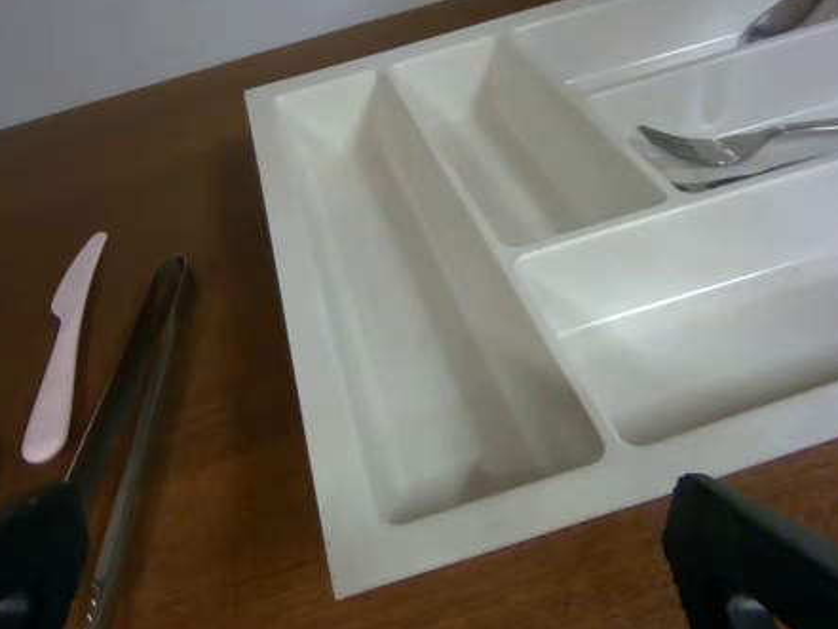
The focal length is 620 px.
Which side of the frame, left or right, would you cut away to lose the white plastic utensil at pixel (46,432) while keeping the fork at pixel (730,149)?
left

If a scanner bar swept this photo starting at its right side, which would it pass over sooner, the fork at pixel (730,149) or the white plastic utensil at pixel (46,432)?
the fork

